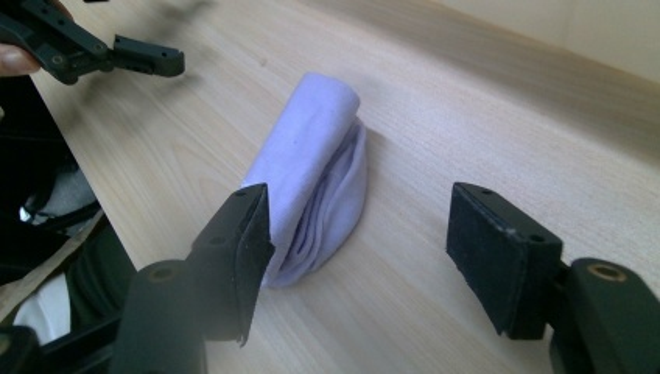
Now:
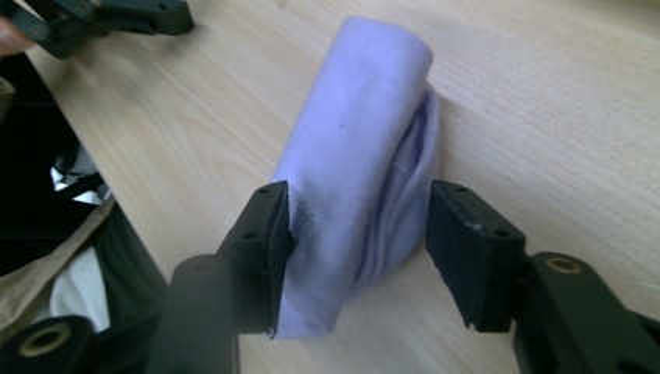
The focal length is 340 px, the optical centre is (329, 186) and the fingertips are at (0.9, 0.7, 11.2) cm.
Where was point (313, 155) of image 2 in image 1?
[273, 162]
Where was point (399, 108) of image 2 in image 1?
[333, 129]
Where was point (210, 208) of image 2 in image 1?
[191, 218]
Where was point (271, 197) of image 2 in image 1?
[247, 200]
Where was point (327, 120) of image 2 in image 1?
[286, 139]
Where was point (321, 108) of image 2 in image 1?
[283, 131]
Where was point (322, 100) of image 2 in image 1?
[284, 126]
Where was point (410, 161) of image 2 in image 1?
[343, 170]
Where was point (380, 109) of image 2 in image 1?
[320, 129]
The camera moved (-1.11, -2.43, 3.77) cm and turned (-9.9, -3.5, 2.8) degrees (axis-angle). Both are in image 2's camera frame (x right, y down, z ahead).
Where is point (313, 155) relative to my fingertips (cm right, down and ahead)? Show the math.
In image 1: (273, 162)
Lens distortion: small
Corrected for the turn = (273, 162) rotated by (9.9, 3.5, -2.8) degrees = (290, 104)
Shift in y = 104 - 155 = -51 px
Pixels from centre = 104 - 186 = -82 px
Depth = (focal length × move down - pixels from centre × move ahead) / shift = (340 × (-2.43) - (-82) × 3.77) / (-51) = (-826.2 - (-309.14)) / (-51) = -517.06 / (-51) = 10.1 cm
Right of the camera = (x - centre x) × depth / focal length = (313 - 329) × 10.1 / 340 = -0.5 cm
Down from the camera = (y - centre y) × depth / focal length = (155 - 186) × 10.1 / 340 = -0.9 cm
Offset = (right, down, depth) - fingertips = (-0.5, -0.9, 10.1) - (0.9, 0.7, 11.2) = (-1.4, -1.6, -1.1) cm
Between the fingers? no
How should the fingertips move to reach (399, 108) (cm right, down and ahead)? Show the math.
In image 1: (333, 129)
Lens distortion: small
Corrected for the turn = (333, 129) rotated by (9.9, 3.5, -2.8) degrees = (350, 65)
Shift in x = 350 - 399 = -49 px
Pixels from centre = 350 - 329 = 21 px
Depth = (focal length × move right - pixels from centre × move ahead) / shift = (340 × (-1.11) - 21 × 3.77) / (-49) = (-377.4 - 79.17) / (-49) = -456.57 / (-49) = 9.3 cm
Right of the camera = (x - centre x) × depth / focal length = (399 - 329) × 9.3 / 340 = 1.9 cm
Down from the camera = (y - centre y) × depth / focal length = (108 - 186) × 9.3 / 340 = -2.1 cm
Offset = (right, down, depth) - fingertips = (1.9, -2.1, 9.3) - (0.9, 0.7, 11.2) = (1.0, -2.8, -1.9) cm
Between the fingers? no
